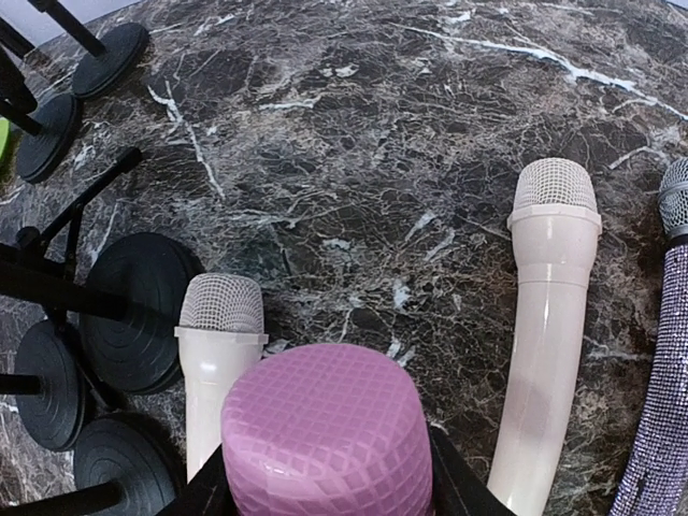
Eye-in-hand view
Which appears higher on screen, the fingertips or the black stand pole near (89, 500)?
the fingertips
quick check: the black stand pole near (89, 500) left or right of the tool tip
left
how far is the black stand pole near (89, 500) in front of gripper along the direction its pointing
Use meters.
0.015
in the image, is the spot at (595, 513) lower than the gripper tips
yes
